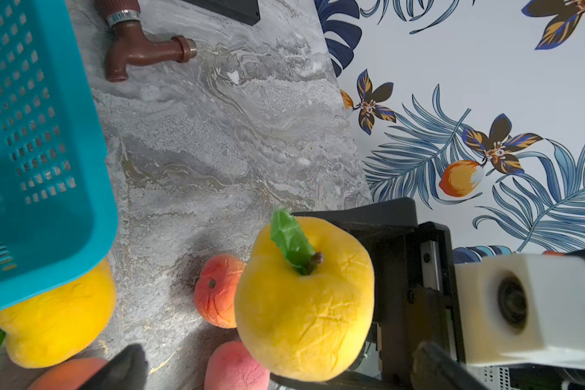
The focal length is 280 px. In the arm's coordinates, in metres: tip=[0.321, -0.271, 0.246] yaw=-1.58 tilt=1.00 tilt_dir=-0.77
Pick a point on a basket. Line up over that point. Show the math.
Basket: at (3, 217)
Where the gripper would land: (114, 305)
Gap right in the picture ≈ -0.066 m
Gap up in the picture ≈ 0.061 m
Picture right, in the arm's axes = (cos(yaw), sin(yaw)) = (cos(-1.58), sin(-1.58)) = (-0.009, -1.000)
Picture up, in the arm's axes = (-sin(yaw), cos(yaw)) = (1.000, -0.009)
Move = gap right · picture right + gap up · picture up = -0.066 · (-0.009, -1.000) + 0.061 · (1.000, -0.009) = (0.062, 0.065) m
Target = tip + move = (0.321, -0.271) + (0.062, 0.065) = (0.383, -0.206) m
Length of the move = √(0.062² + 0.065²) = 0.090 m
Lined up already (within 0.02 m)? 0.090 ≥ 0.02, so no
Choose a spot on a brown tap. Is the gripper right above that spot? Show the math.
Brown tap: at (134, 50)
Where the gripper would land: (114, 305)
Gap right in the picture ≈ 0.005 m
Gap up in the picture ≈ 0.222 m
Picture right, in the arm's axes = (cos(yaw), sin(yaw)) = (cos(-1.58), sin(-1.58)) = (-0.009, -1.000)
Picture up, in the arm's axes = (-sin(yaw), cos(yaw)) = (1.000, -0.009)
Move = gap right · picture right + gap up · picture up = 0.005 · (-0.009, -1.000) + 0.222 · (1.000, -0.009) = (0.222, -0.007) m
Target = tip + move = (0.321, -0.271) + (0.222, -0.007) = (0.543, -0.278) m
Length of the move = √(0.222² + (-0.007)²) = 0.222 m
Lined up (within 0.02 m)? 0.222 ≥ 0.02, so no
